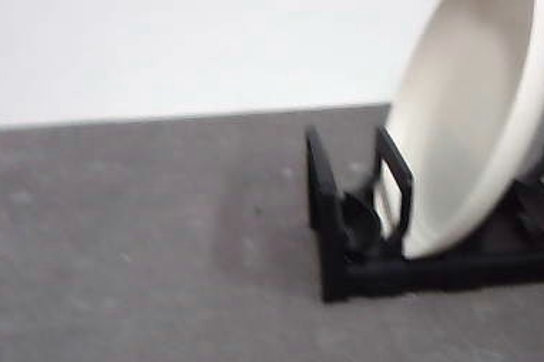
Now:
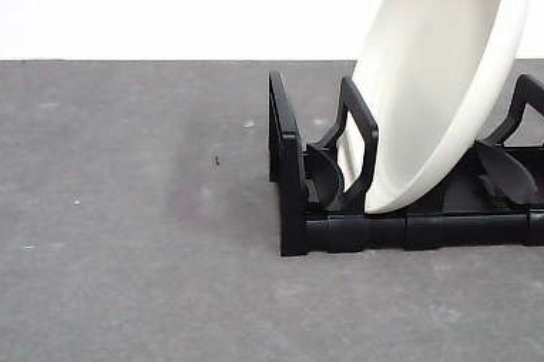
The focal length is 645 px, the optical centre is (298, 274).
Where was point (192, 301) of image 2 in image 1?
[238, 352]
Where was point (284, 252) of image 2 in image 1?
[325, 299]
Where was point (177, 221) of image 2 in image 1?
[221, 273]
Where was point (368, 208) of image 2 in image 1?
[406, 253]
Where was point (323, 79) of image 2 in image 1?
[358, 124]
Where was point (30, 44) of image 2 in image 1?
[80, 108]
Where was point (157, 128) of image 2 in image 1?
[200, 183]
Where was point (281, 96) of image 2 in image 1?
[316, 149]
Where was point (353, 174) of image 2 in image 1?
[391, 219]
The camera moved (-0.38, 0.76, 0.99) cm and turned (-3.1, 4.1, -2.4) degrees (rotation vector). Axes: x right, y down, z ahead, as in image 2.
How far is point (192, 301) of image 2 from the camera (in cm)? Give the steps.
Match in image 1: (238, 352)
Lens distortion: small
With the camera's turn undone = (238, 352) rotated by (3.1, -4.1, 2.4) degrees = (189, 314)
Shift in y = 314 - 301 = 13 px
Pixels from centre = 314 - 274 = 40 px
Depth = (focal length * move down - pixels from centre * move ahead) / shift = (645 * 0.76 - 40 * 0.99) / 13 = (490.2 - 39.6) / 13 = 450.6 / 13 = 34.7 cm
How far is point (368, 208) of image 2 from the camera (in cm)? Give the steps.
Match in image 1: (406, 253)
Lens distortion: small
With the camera's turn undone = (406, 253) rotated by (3.1, -4.1, 2.4) degrees = (361, 222)
Shift in y = 222 - 208 = 14 px
Pixels from centre = 222 - 274 = -52 px
Depth = (focal length * move down - pixels from centre * move ahead) / shift = (645 * 0.76 - (-52) * 0.99) / 14 = (490.2 - (-51.48)) / 14 = 541.68 / 14 = 38.7 cm
